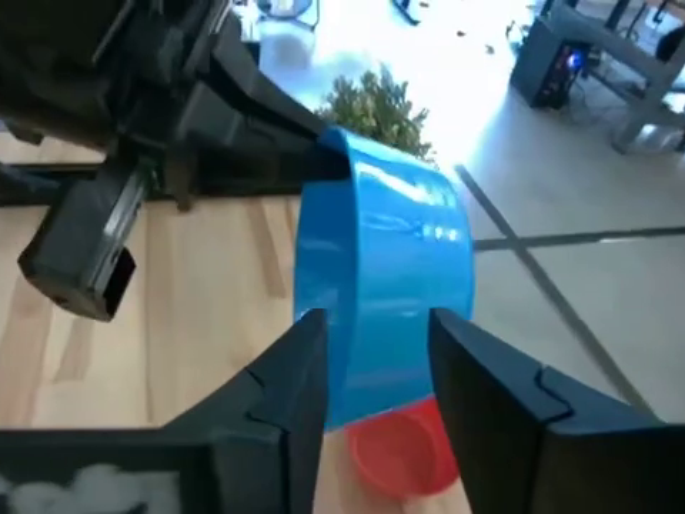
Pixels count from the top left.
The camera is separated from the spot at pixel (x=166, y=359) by 49.5 centimetres.
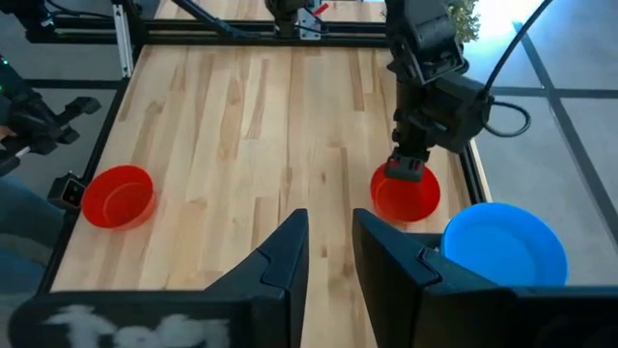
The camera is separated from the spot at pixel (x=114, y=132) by 64.7 centimetres.
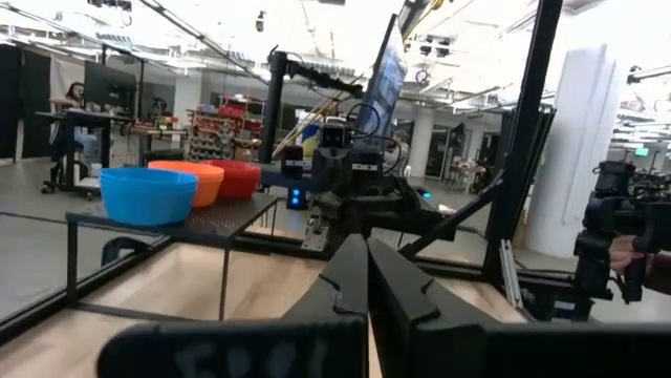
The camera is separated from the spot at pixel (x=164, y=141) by 437.7 centimetres.
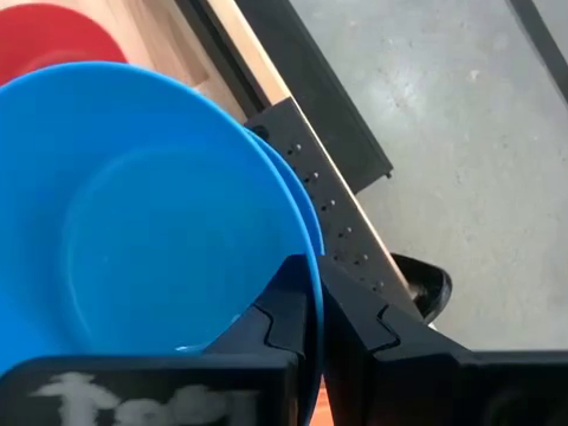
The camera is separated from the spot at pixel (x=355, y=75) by 120.6 centimetres.
